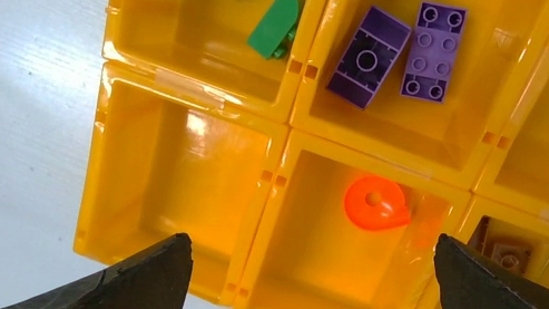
**Question:** Which one, the orange dish at pixel (376,205) or the brown brick at pixel (508,256), is farther from the gripper's fingertips?
**Answer:** The brown brick

**Question:** Tell me whether the yellow-orange tray at pixel (286,148) is left or right of the brown brick at pixel (508,256) in the image.
**Answer:** Left

**Question:** In image coordinates, must the orange dish at pixel (376,205) move up or down to reach the yellow-orange tray at pixel (286,148)?
**Answer:** Up

